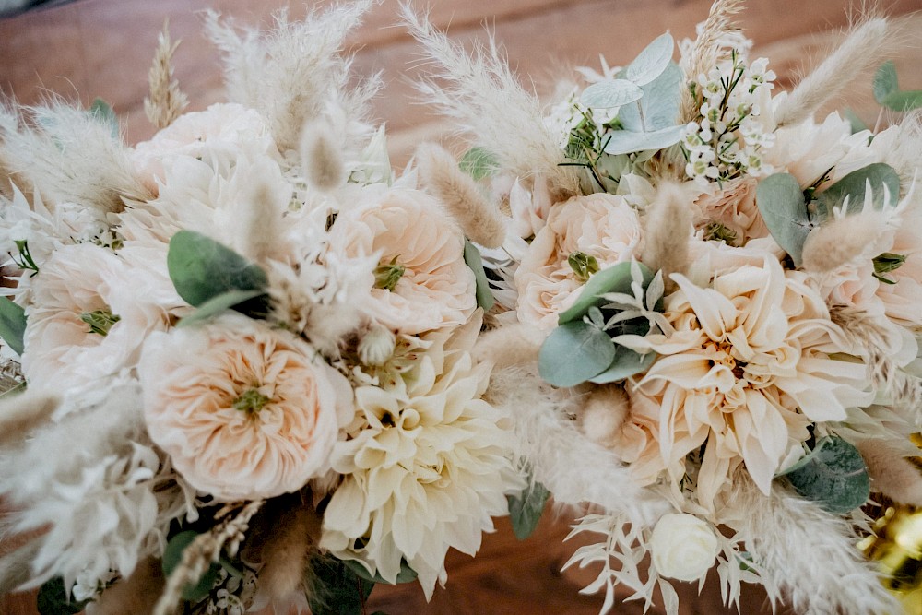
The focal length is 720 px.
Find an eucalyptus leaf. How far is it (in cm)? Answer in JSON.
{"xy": [601, 288], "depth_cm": 29.9}
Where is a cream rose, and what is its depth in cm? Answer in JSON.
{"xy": [240, 408], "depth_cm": 27.3}
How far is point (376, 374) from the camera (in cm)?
29.4
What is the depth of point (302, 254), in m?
0.275
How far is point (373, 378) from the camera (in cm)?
29.2
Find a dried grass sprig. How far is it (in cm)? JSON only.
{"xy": [836, 71], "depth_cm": 31.4}
